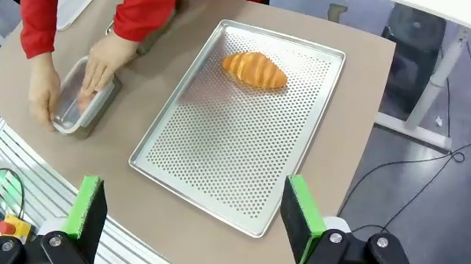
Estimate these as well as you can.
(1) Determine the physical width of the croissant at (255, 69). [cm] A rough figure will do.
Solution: 7
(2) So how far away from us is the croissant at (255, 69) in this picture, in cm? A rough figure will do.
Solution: 62
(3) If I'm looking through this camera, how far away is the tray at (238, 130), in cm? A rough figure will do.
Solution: 61
